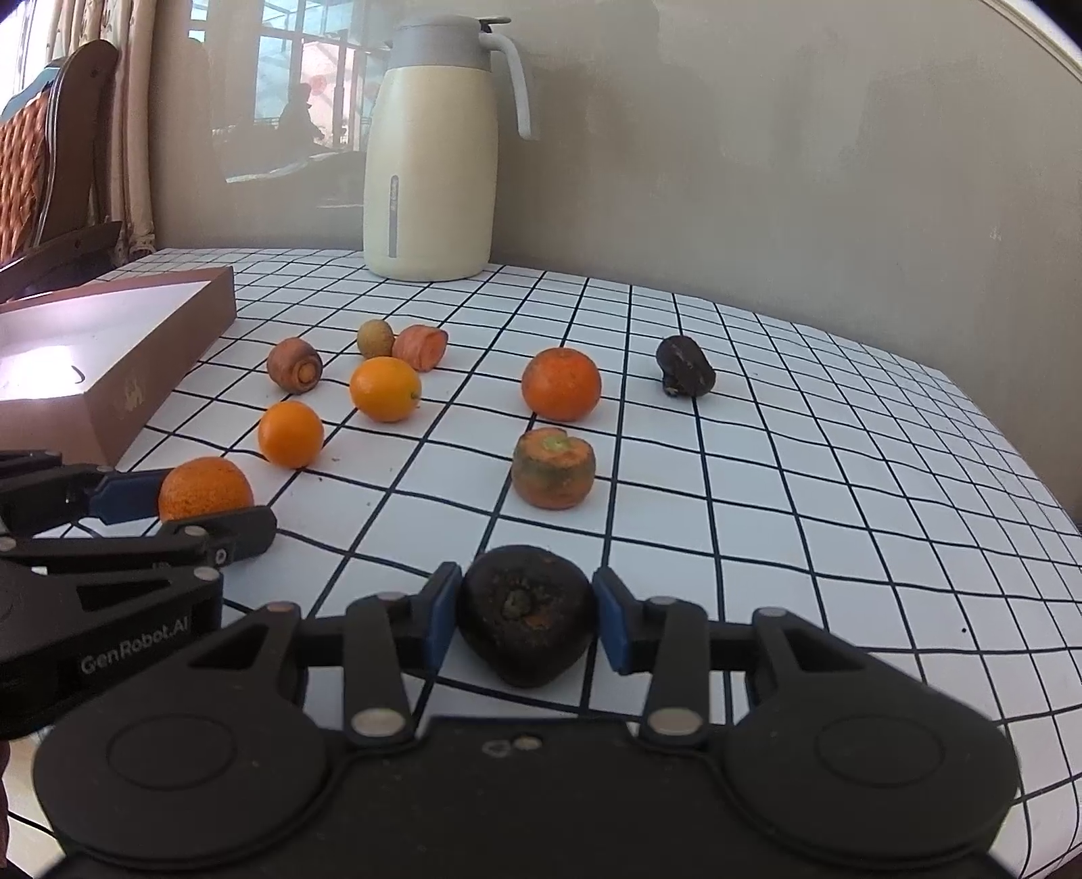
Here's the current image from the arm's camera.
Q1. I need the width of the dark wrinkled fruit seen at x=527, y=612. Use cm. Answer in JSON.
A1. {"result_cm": 3.8}

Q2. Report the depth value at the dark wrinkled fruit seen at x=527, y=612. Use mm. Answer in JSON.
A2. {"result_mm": 125}

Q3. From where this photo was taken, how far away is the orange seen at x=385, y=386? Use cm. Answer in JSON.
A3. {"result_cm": 23.9}

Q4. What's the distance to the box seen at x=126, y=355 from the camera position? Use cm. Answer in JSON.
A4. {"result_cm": 20.0}

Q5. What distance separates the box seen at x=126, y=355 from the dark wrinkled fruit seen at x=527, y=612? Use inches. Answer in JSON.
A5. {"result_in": 9.7}

